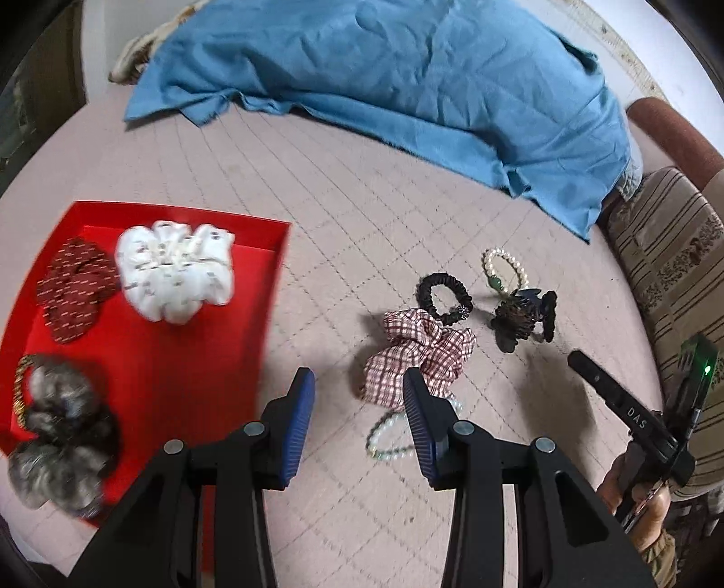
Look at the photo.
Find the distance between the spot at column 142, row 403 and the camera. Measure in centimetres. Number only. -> 13.1
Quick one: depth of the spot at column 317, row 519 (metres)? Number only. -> 0.132
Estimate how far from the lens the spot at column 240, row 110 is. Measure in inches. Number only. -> 13.0
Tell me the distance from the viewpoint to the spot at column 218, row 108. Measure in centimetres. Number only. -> 29.7
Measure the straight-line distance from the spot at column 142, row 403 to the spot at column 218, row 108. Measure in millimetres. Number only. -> 396
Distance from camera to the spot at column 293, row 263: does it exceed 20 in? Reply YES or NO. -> NO.
